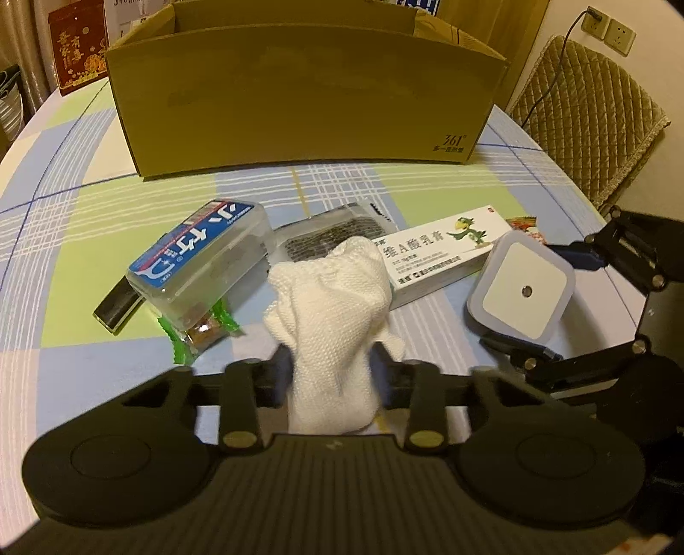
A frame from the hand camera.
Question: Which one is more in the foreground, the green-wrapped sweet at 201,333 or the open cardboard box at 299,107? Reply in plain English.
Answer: The green-wrapped sweet is in front.

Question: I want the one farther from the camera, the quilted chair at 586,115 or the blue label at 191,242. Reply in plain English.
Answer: It would be the quilted chair.

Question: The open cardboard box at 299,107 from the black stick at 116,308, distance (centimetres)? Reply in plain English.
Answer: Looks like 19.4cm.

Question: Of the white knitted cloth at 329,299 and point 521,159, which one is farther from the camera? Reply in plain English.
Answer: Point 521,159 sits farther back.

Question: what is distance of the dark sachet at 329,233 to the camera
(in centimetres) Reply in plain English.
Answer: The depth is 20.1cm.

